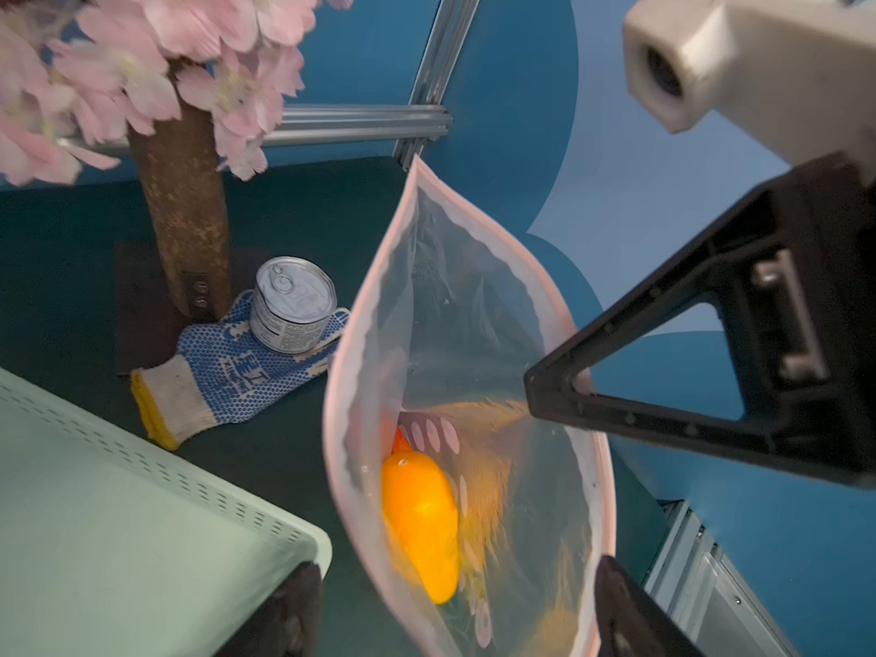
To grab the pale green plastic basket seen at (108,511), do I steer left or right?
The side of the gripper that the pale green plastic basket seen at (108,511) is on is the left.
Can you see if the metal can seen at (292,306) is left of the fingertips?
yes
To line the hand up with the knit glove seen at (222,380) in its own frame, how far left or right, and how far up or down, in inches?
To line the gripper up with the knit glove seen at (222,380) in its own frame, it should move 8.5 in to the left and 3.3 in down.
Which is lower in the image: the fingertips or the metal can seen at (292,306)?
In the image, the fingertips appear lower than the metal can seen at (292,306).
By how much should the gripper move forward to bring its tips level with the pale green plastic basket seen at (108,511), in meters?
In the pointing direction, the distance still to close between the jaws and the pale green plastic basket seen at (108,511) is 0.136 m.
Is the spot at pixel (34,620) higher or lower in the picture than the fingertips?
The spot at pixel (34,620) is lower in the picture.
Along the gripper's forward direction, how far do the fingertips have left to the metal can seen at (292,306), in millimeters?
The forward distance from the fingertips along the approach axis to the metal can seen at (292,306) is 263 mm.
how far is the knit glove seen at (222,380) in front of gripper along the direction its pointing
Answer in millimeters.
Along the gripper's pointing direction, the knit glove seen at (222,380) lies ahead of the fingertips by 233 mm.
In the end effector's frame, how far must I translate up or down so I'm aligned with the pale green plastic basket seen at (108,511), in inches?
In the tool frame, the vertical correction needed to align with the pale green plastic basket seen at (108,511) is 5.3 in down.
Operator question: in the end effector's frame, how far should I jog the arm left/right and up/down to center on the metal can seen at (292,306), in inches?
Aligning the claw with the metal can seen at (292,306) in the end effector's frame takes 6.0 in to the left and 1.1 in down.
